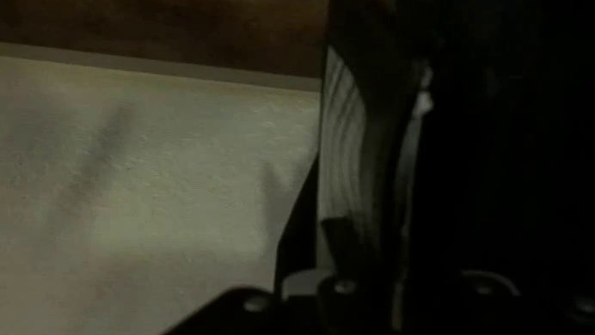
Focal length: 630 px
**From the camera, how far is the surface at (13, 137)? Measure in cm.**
About 50.4 centimetres.

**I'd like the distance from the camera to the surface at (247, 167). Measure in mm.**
About 466 millimetres.

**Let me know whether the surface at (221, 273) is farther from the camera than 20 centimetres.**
Yes.

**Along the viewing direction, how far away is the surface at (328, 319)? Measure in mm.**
About 110 millimetres.

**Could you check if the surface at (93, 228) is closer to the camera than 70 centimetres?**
Yes.

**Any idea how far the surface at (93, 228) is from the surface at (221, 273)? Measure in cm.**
About 9.9 centimetres.

